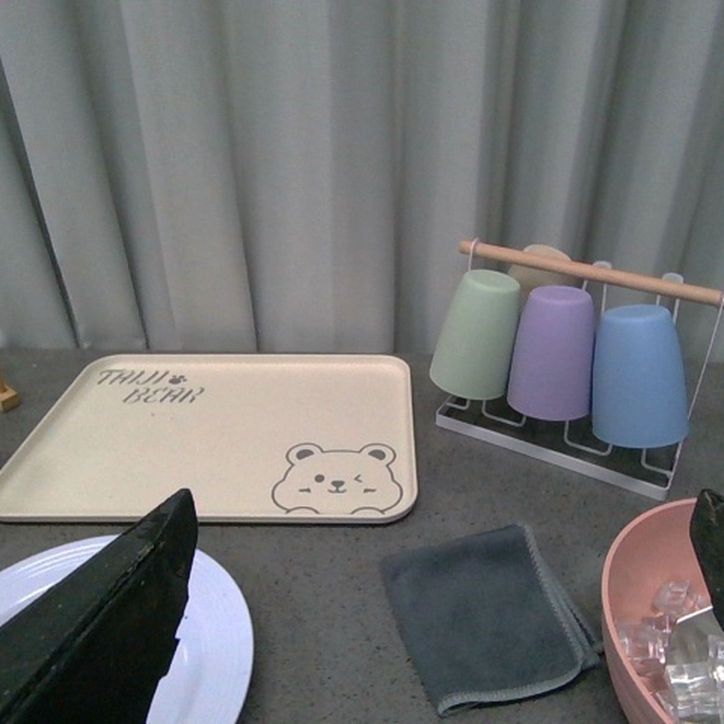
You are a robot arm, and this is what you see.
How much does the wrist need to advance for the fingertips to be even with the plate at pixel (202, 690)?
about 137 mm
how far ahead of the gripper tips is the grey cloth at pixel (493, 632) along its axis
about 188 mm
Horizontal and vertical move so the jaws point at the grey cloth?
right 67 mm, down 290 mm
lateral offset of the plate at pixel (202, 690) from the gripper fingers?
left 116 mm
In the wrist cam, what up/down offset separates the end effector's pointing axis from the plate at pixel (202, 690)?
down 276 mm
